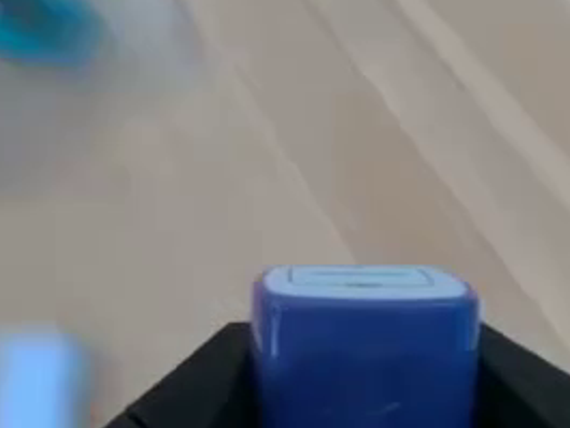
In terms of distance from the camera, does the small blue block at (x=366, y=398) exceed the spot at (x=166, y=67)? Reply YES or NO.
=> NO.
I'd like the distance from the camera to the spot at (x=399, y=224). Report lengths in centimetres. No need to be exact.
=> 29 cm.
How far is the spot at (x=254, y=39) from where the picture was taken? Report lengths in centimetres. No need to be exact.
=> 34 cm.
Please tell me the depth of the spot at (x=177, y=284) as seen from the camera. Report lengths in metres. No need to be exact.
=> 0.30 m.
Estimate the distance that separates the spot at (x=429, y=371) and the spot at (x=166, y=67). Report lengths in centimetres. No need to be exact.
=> 29 cm.
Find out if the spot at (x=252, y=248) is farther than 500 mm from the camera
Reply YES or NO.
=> NO.
